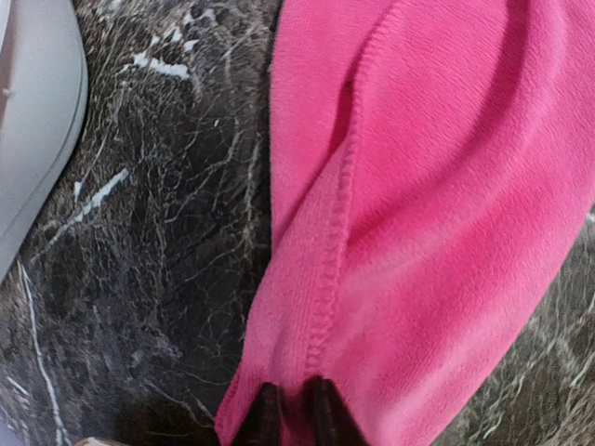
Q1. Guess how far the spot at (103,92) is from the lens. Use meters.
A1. 0.141 m

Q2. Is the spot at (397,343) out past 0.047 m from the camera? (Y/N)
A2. Y

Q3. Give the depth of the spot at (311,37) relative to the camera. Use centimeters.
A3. 10.7 cm

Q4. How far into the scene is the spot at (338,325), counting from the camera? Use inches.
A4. 4.4 in

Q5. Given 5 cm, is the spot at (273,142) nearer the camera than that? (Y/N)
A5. N

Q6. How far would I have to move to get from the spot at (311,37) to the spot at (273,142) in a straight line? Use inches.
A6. 1.7 in

